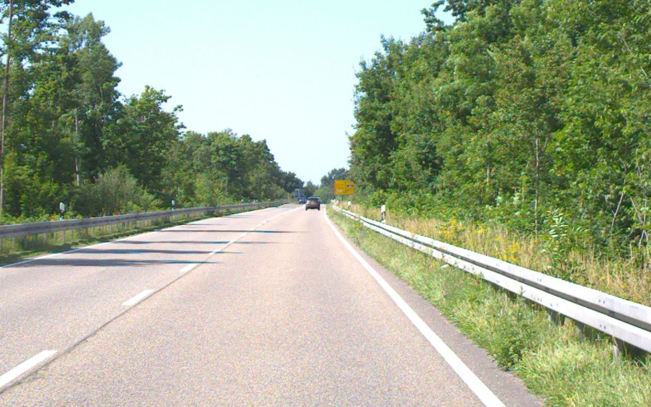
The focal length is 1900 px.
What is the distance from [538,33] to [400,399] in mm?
46591

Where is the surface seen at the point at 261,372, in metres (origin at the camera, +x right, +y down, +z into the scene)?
(-0.55, 1.44, 16.24)

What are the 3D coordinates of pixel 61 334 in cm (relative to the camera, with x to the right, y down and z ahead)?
(-282, 138, 2022)

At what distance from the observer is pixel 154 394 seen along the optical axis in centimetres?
1440

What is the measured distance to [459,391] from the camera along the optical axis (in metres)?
15.0

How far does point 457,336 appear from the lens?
20.6 metres

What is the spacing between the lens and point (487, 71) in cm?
6784

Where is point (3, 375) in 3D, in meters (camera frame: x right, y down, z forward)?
(-2.69, 1.42, 15.83)

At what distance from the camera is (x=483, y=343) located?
19617 millimetres

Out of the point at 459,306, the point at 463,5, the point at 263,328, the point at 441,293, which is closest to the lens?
the point at 263,328

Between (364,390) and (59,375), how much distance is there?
8.74ft

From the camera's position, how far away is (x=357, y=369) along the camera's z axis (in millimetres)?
16753

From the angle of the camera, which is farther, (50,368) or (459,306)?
(459,306)

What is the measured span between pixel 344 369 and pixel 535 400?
283cm

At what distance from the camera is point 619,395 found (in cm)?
1214

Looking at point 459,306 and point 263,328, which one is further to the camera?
point 459,306

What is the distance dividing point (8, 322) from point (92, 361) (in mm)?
5107

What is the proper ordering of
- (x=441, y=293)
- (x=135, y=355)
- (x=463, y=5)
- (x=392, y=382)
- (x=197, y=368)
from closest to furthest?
(x=392, y=382) < (x=197, y=368) < (x=135, y=355) < (x=441, y=293) < (x=463, y=5)

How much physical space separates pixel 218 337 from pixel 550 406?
650 cm

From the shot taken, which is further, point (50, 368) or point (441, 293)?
point (441, 293)

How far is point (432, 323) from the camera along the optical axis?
2261 cm

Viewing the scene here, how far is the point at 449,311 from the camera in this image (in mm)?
25034

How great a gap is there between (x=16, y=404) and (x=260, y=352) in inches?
196
